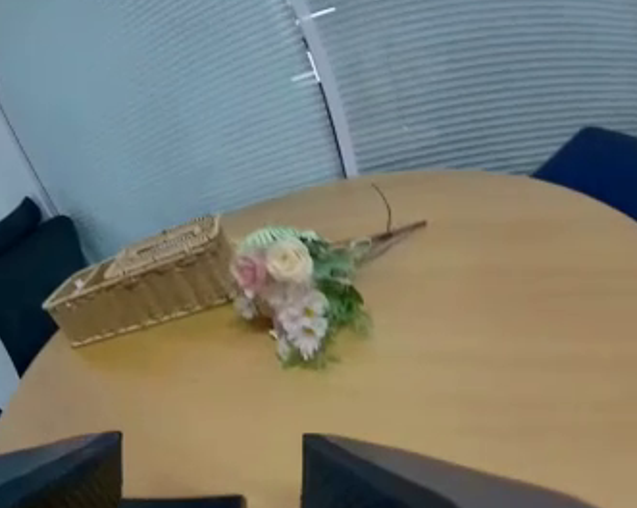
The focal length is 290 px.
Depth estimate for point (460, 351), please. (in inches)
9.5
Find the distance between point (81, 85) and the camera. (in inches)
25.3
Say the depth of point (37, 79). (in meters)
0.603
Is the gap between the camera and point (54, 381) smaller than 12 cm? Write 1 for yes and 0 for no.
0
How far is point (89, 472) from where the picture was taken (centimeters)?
4.8
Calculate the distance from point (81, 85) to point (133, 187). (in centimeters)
37.8
